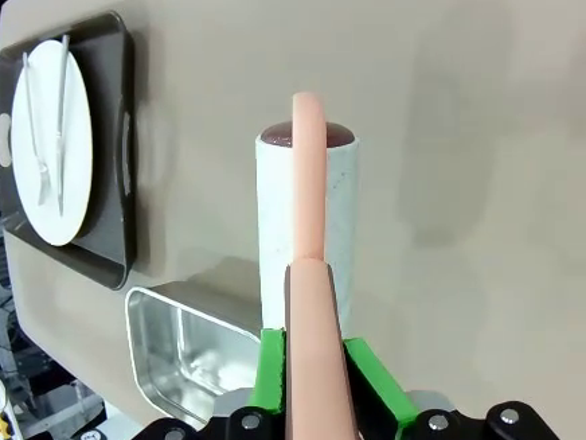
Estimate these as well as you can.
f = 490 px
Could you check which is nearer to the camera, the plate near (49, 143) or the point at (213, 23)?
The nearer one is the point at (213, 23).
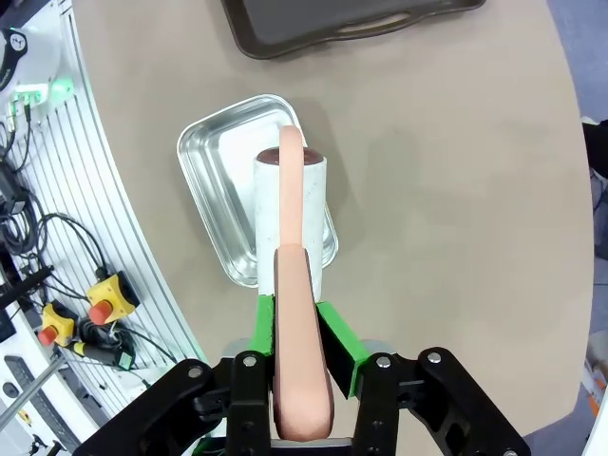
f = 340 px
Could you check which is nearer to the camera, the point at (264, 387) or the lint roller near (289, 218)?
The nearer one is the point at (264, 387).
